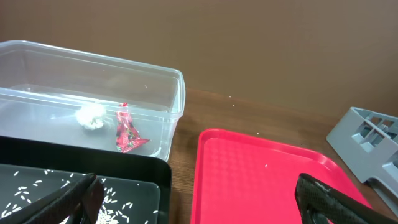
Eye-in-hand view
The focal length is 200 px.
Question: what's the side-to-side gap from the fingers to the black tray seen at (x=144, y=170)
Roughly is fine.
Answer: The TCP must translate sideways to align with the black tray seen at (x=144, y=170), by 8 centimeters left.

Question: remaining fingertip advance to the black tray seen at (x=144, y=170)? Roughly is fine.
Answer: Along the tool axis, the black tray seen at (x=144, y=170) sits beyond the tool tip by 15 centimeters.

